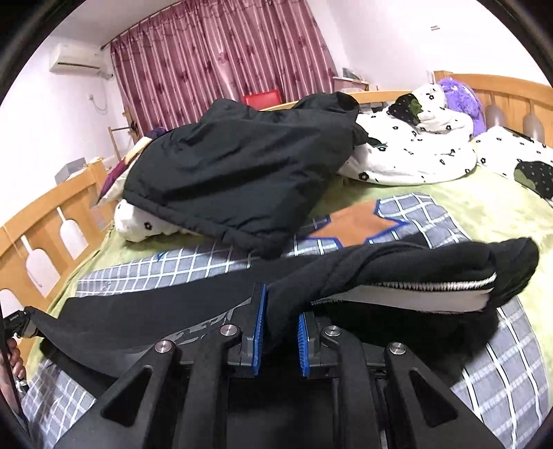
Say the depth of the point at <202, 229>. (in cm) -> 36.1cm
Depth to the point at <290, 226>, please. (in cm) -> 34.6cm
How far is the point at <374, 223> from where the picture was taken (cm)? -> 33.7cm
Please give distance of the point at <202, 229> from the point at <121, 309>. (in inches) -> 9.9in
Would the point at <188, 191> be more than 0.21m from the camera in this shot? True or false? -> True
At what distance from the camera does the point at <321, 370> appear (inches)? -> 2.6in
